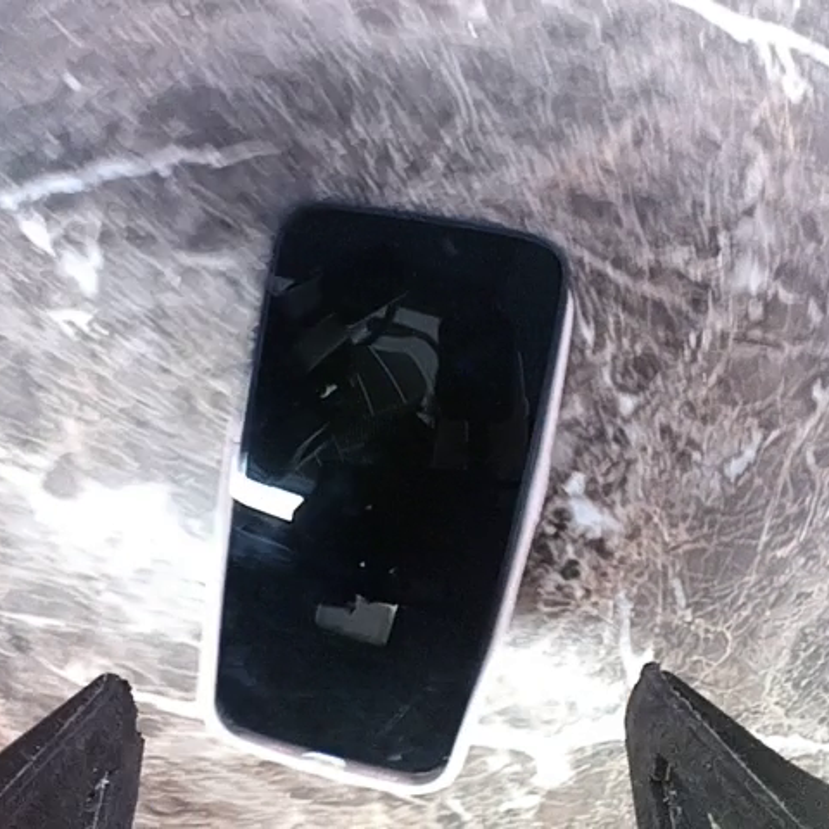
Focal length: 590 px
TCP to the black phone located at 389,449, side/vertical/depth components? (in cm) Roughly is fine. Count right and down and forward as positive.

(0, -2, 6)

